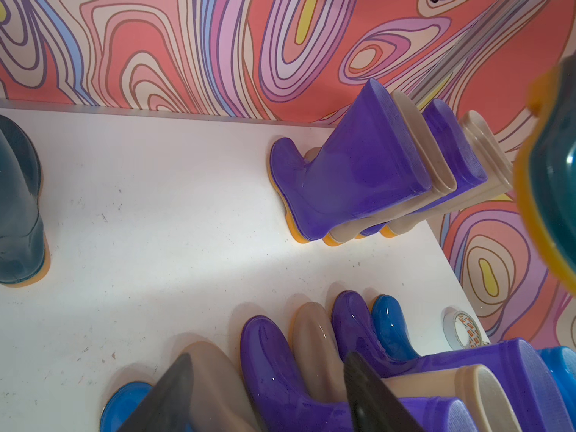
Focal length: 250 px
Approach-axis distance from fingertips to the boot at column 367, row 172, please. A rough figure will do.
303 mm
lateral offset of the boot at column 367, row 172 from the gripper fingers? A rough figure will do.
right: 146 mm
